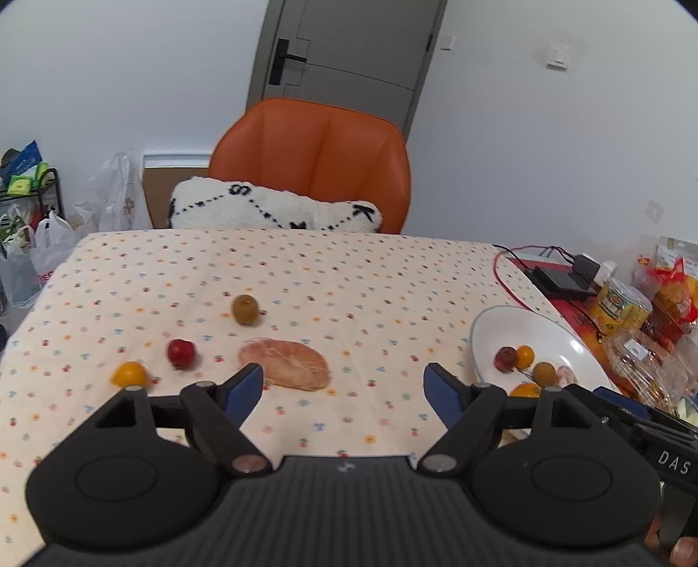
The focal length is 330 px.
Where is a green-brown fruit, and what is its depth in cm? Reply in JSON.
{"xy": [244, 309], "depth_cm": 28.0}
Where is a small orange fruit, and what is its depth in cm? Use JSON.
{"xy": [130, 374], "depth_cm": 19.2}
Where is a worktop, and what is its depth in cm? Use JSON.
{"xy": [306, 271], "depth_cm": 38.1}
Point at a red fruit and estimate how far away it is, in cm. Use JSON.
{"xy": [181, 352], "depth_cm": 22.3}
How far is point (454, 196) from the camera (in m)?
1.346
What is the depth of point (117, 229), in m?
1.128
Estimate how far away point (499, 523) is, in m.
0.040
